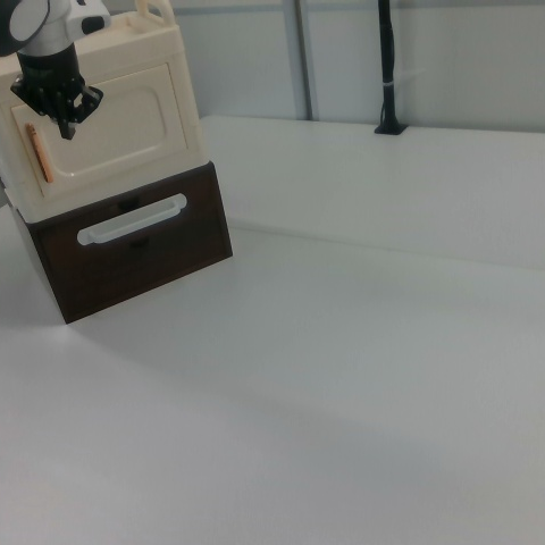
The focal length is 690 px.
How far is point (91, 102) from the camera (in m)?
0.971
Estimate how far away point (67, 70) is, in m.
0.923
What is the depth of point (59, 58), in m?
0.900
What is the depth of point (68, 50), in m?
0.907
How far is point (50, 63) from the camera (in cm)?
89.7
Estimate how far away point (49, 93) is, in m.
0.971
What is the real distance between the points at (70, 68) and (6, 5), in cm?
19.0
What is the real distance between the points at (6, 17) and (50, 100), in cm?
24.0
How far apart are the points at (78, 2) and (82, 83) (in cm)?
11.4
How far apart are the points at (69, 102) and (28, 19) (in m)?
0.213
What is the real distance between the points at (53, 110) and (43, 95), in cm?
3.0
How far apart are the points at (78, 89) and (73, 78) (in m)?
0.020
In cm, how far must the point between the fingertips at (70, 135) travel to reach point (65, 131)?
2.0
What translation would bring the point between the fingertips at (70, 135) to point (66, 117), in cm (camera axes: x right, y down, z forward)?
0.9, -1.7, -4.9
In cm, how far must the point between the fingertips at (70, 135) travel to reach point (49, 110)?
6.5
